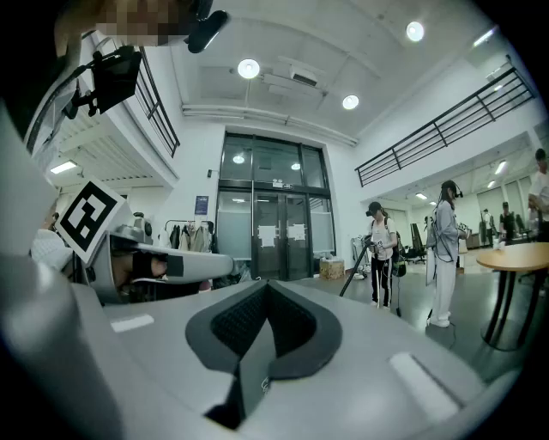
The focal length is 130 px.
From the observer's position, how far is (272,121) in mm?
3646

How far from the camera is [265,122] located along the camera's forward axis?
3.699m

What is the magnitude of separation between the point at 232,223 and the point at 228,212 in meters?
0.312

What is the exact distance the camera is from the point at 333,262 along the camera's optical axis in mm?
3166

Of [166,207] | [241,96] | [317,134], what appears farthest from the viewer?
[317,134]

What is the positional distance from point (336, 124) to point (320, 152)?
1437mm

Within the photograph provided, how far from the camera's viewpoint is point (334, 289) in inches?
94.53

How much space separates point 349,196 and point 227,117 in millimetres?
4644

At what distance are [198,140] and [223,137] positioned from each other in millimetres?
710

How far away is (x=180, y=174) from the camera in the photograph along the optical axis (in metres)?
2.746

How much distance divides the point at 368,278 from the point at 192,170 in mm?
5311

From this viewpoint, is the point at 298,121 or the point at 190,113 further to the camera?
the point at 298,121

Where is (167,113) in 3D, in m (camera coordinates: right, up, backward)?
(-2.437, 2.404, -2.047)

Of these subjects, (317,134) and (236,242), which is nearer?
(236,242)

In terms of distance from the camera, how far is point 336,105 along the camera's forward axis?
3481mm

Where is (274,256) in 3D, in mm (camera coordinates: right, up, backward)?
(98, -1096, -3311)

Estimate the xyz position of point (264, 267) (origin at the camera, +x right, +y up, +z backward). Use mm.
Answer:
(-170, -1362, -3190)

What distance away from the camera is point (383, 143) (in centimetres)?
312.2

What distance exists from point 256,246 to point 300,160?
3176 millimetres

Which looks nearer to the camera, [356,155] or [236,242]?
[236,242]

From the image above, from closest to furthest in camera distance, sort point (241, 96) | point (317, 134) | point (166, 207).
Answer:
point (166, 207), point (241, 96), point (317, 134)

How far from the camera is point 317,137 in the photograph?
13.790 feet

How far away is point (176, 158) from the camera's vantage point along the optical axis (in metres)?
2.770
